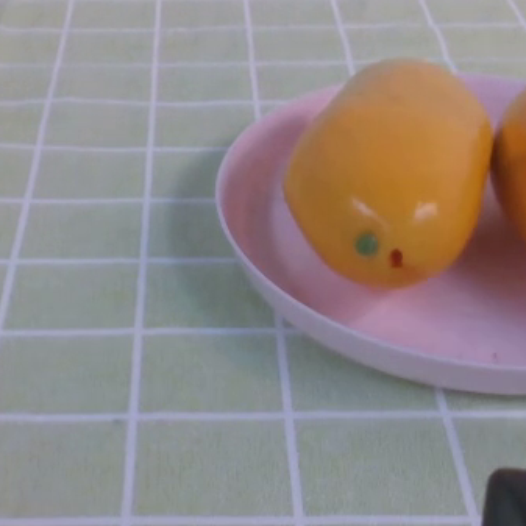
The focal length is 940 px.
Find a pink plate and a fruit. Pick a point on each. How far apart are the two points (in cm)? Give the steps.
Pink plate: at (495, 326), depth ≈ 32.0 cm
Fruit: at (384, 180), depth ≈ 29.0 cm
Gap in the image plane ≈ 6.2 cm
Depth gap = 32.0 - 29.0 = 3.0 cm
Total distance = sqrt(gap in the image plane^2 + depth gap^2) = sqrt(6.2^2 + 3.0^2) = 6.9 cm
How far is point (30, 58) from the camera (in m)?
0.48
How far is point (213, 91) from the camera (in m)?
0.45
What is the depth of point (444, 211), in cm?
29.2
